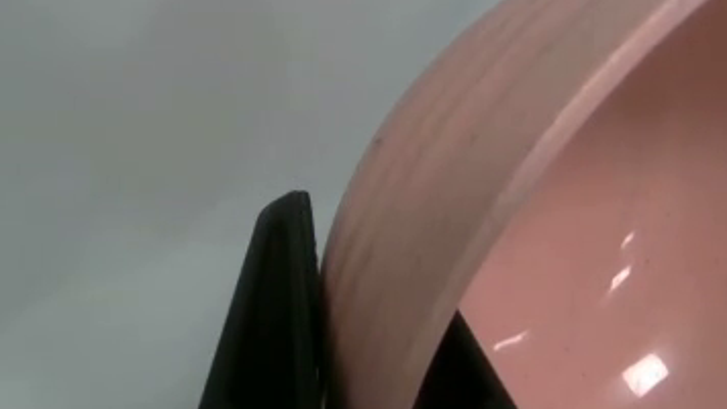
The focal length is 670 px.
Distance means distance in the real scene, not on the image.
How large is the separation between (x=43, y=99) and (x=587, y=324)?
0.132 metres

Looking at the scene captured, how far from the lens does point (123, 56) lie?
0.481ft

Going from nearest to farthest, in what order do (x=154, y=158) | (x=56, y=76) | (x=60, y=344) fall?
(x=56, y=76) → (x=154, y=158) → (x=60, y=344)

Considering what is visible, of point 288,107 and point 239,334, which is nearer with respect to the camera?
point 239,334

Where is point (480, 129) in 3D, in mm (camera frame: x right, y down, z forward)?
(13, -8, 78)

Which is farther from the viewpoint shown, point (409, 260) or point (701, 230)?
point (701, 230)

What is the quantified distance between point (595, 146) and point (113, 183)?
117 mm

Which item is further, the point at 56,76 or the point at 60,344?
the point at 60,344

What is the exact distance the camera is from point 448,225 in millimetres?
74

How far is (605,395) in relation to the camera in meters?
0.162

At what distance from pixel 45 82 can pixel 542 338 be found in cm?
12.3

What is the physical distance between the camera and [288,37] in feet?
0.591

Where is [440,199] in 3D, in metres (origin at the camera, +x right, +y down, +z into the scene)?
(0.008, 0.000, 0.077)

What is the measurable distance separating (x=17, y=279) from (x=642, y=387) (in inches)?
6.42

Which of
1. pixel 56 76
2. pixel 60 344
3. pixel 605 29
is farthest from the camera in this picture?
pixel 60 344

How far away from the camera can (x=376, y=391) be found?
0.075 meters

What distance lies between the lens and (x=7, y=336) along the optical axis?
0.191m

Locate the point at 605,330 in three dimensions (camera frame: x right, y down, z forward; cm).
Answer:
(5.6, 3.0, 16.2)

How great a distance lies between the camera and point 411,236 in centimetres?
7.9

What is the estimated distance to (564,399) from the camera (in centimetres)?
15.8

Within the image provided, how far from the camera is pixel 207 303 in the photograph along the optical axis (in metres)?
0.266

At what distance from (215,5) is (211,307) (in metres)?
0.149

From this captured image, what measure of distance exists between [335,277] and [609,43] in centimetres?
4.4
